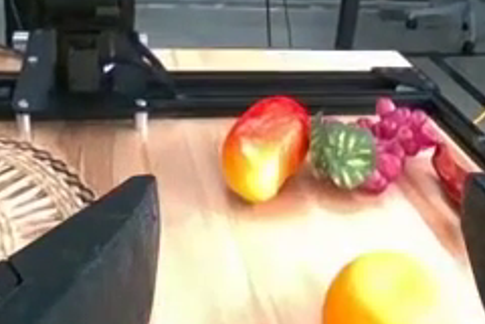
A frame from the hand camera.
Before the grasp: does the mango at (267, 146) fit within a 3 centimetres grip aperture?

Nope.

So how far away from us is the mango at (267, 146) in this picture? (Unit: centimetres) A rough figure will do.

Maybe 52 centimetres.

